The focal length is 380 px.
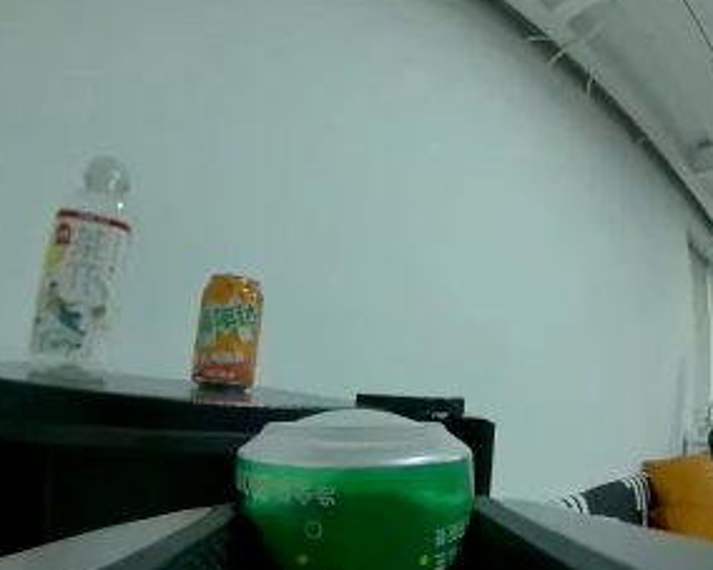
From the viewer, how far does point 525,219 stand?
138.2 centimetres

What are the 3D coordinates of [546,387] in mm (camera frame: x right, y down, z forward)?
(697, 369, 1287)

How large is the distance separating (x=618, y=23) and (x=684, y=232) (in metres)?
1.867

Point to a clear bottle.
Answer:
[84,272]

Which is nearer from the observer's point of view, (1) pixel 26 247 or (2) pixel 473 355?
(1) pixel 26 247

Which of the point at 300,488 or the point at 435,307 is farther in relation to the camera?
the point at 435,307

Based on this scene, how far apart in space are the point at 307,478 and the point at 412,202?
3.517ft

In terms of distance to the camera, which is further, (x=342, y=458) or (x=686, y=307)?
(x=686, y=307)

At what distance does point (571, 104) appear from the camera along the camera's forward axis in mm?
1796

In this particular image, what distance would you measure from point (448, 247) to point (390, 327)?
0.334 m

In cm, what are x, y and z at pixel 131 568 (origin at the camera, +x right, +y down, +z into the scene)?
(-4.9, 6.0, 6.2)

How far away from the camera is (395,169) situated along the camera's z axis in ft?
3.585

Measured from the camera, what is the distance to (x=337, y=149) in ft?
3.296

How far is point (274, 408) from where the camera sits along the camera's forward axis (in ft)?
0.746

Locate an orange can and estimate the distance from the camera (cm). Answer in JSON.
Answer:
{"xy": [229, 332], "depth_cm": 35.6}

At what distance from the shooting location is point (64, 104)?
669mm

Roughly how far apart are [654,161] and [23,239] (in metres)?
3.493

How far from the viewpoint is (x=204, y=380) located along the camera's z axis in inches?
13.61

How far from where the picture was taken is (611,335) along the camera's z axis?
1614mm
